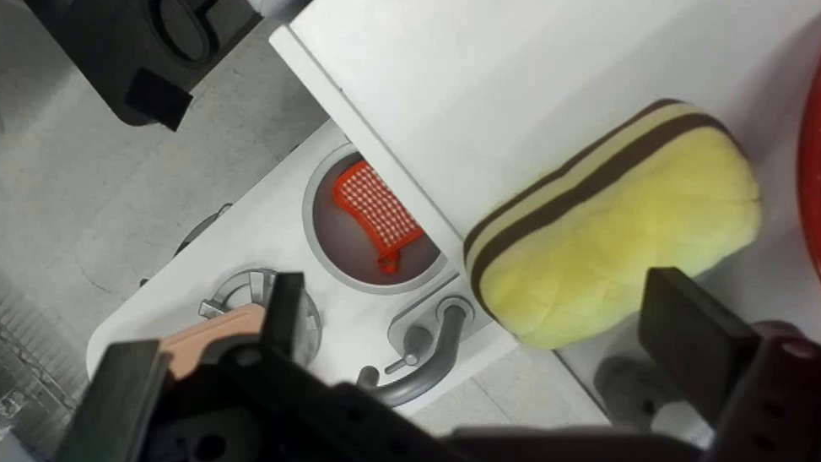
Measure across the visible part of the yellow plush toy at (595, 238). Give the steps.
True size ≈ 8.4 cm
Opposite edges: (485, 308), (737, 149)
Apparent size = sqrt((737 - 485)^2 + (308 - 149)^2) = 298 px
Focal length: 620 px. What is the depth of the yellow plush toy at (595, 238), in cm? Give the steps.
Depth = focal length * true size / apparent size = 620 * 8.4 / 298 = 17.5 cm
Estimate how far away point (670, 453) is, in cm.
9.1
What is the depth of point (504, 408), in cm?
114.3
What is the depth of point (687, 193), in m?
0.17
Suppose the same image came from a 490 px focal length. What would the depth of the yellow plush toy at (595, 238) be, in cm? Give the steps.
Depth = focal length * true size / apparent size = 490 * 8.4 / 298 = 13.8 cm
